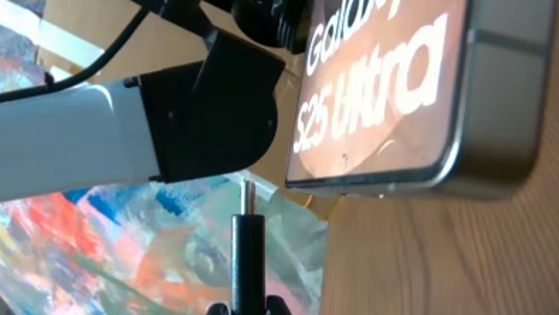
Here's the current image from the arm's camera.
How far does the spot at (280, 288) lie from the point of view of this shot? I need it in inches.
Its depth is about 37.7in.
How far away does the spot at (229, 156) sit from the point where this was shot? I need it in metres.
0.250m or so.
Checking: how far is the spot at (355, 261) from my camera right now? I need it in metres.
0.611m from the camera.
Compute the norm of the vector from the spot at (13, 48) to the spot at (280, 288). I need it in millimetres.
Somewhere around 693mm.
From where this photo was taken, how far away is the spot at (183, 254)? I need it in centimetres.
Depth: 96.2cm.
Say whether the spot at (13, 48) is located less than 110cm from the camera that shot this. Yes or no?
yes
